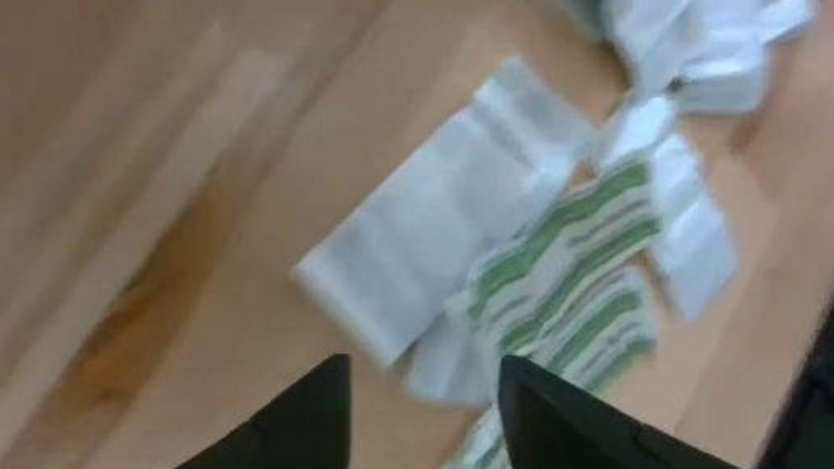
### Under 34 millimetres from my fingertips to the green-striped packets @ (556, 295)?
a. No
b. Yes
a.

